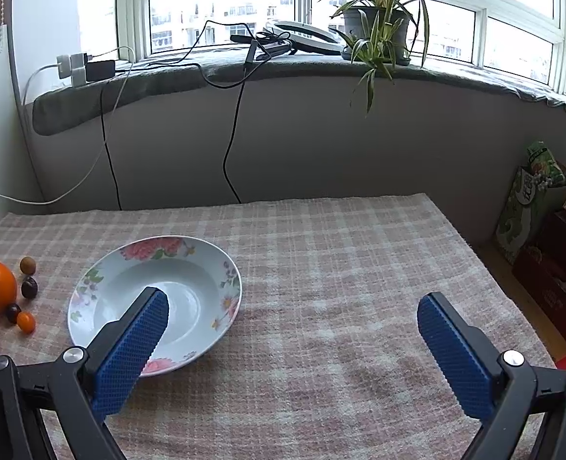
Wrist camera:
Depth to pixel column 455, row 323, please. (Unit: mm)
80 mm, roughly.
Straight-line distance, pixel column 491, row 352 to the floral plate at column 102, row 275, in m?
Best guess: 0.33 m.
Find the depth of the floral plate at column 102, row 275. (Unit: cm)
Estimated at 28 cm.
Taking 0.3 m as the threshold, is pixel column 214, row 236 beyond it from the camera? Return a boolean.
true
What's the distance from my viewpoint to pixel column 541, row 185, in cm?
49 cm or so.
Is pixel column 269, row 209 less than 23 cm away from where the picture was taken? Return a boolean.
false
